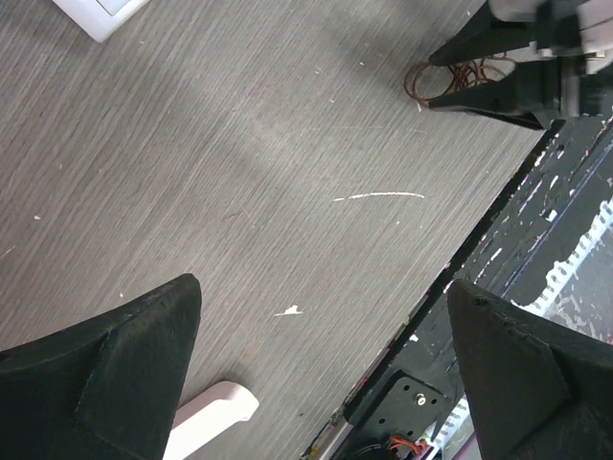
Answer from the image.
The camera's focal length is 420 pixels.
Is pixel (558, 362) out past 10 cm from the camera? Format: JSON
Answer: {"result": false}
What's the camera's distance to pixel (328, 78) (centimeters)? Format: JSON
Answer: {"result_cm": 29.5}
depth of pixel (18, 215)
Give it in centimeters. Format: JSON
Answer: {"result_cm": 27.0}
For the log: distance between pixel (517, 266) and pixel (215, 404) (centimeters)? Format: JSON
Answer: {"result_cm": 30.3}
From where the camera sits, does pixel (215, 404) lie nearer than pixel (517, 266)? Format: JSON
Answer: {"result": true}
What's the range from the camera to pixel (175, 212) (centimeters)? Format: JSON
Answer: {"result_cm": 29.5}
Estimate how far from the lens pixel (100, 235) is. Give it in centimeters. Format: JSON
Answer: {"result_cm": 28.5}
